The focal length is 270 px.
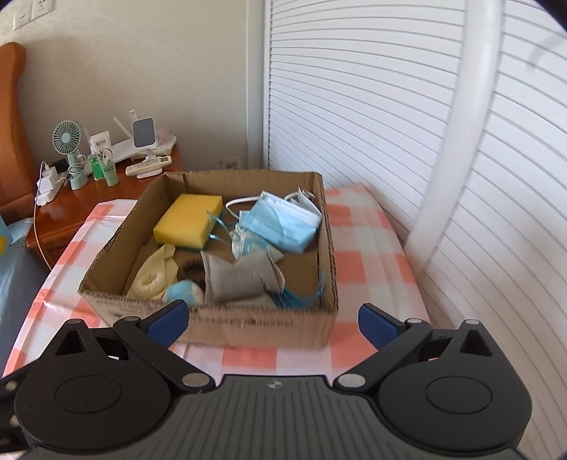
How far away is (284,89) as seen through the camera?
2.314 ft

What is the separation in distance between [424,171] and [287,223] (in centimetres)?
22.7

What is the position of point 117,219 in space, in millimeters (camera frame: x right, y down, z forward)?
(-283, -40, 411)

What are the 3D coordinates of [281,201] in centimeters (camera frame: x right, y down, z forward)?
(0.8, -5.0, 32.6)

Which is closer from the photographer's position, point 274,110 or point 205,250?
point 205,250

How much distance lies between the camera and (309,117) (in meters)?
0.623

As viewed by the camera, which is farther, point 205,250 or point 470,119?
point 205,250

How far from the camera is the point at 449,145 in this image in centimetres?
25.0

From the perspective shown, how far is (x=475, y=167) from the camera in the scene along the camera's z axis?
8.97 inches

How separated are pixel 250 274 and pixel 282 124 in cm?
66.0

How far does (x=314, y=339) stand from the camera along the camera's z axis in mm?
229

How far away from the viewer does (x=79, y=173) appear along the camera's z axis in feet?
1.991

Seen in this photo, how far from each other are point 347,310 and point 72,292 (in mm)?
372

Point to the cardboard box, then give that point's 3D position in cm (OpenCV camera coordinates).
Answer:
(262,322), at (-1.0, 6.5, 20.9)

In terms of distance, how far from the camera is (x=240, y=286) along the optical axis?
254 millimetres

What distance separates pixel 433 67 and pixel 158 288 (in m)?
0.445

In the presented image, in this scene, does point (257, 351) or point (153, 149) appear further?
point (153, 149)

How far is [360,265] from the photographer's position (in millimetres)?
338
